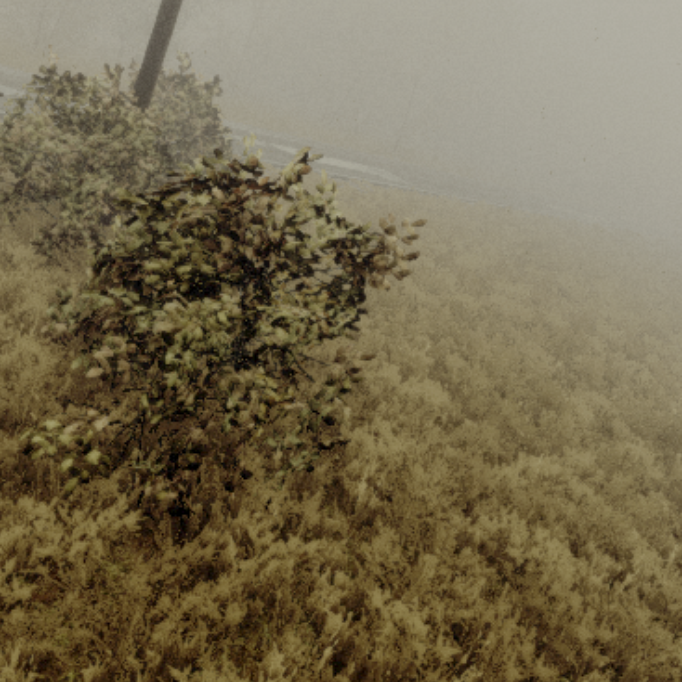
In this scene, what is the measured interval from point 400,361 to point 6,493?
5.12 m

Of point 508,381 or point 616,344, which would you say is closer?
point 508,381

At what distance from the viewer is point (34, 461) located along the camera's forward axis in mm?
4801

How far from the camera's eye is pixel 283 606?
15.0 ft

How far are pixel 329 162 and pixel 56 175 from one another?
17.7 meters

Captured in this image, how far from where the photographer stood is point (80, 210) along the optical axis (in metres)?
7.42

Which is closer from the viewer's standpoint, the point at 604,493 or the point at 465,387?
the point at 604,493

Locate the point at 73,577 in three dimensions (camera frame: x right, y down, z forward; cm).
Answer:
(-174, 150, 399)

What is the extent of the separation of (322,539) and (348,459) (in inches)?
49.6

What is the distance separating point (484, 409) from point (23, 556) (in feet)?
18.7

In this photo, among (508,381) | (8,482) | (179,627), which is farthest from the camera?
(508,381)

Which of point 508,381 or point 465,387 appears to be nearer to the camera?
point 465,387

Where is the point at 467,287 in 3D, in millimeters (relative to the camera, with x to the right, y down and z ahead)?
(2797, -1258, 13195)

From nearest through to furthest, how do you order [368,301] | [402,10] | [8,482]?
[8,482] < [368,301] < [402,10]

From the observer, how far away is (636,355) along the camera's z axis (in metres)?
13.0

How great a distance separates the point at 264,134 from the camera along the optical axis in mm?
24966

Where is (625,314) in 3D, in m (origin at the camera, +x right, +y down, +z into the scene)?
(7.56, -0.77, 15.98)

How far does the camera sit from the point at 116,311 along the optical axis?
183 inches

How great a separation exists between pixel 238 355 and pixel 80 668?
7.55 feet

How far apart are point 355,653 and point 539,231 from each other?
85.4ft

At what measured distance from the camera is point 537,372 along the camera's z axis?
9.72 metres
